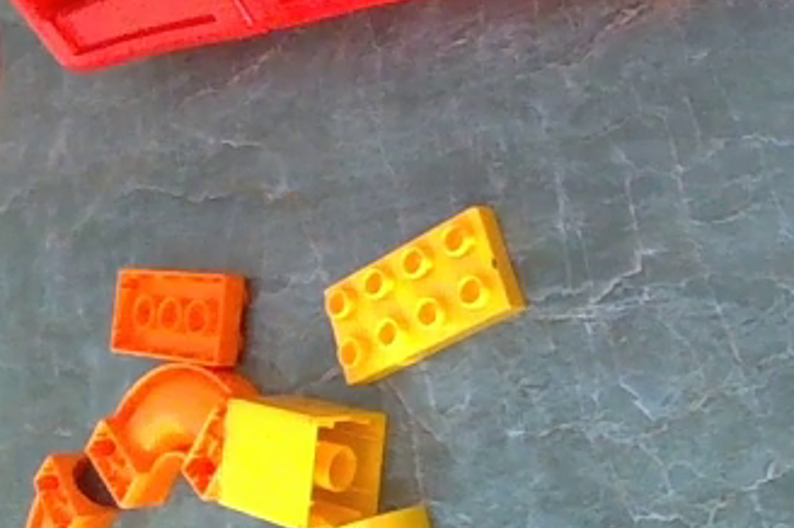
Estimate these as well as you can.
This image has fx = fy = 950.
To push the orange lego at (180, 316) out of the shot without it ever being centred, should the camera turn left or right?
right
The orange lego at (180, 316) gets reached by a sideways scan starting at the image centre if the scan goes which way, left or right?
left
